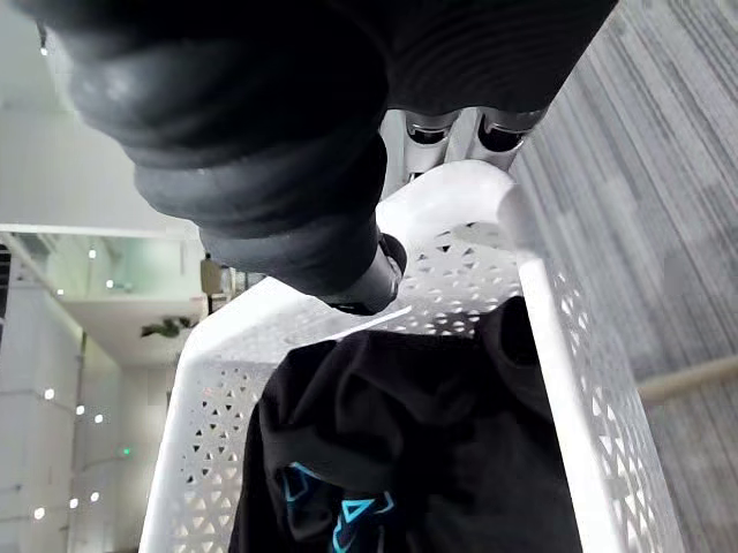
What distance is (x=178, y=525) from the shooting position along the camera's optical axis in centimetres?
22.2

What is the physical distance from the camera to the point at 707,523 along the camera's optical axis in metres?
0.511

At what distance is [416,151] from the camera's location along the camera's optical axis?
0.130 m

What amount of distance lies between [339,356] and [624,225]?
0.648 meters

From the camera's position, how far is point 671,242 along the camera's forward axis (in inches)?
22.03

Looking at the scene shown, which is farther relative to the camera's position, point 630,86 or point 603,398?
point 630,86

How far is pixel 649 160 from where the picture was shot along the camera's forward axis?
23.00 inches

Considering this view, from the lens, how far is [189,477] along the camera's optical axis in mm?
236

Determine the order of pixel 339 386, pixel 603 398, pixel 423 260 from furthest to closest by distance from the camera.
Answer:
1. pixel 339 386
2. pixel 423 260
3. pixel 603 398

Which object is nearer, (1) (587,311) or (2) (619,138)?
(1) (587,311)

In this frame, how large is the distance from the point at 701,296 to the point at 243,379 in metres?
0.664

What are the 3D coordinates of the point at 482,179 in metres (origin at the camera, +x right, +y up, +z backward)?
(0.041, 0.036, -0.115)

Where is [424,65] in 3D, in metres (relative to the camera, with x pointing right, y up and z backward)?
(0.012, 0.042, -0.065)

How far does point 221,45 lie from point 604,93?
0.841 metres

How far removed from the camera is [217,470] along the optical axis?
0.244 meters

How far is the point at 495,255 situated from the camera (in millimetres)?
156

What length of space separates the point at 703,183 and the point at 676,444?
412 mm

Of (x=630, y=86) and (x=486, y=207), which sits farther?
(x=630, y=86)

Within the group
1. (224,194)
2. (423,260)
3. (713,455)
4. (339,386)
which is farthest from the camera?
(713,455)

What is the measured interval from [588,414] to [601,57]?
32.42 inches

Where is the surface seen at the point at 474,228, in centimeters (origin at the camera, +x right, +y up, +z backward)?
(4.6, 2.4, -14.1)

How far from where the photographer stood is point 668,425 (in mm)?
564
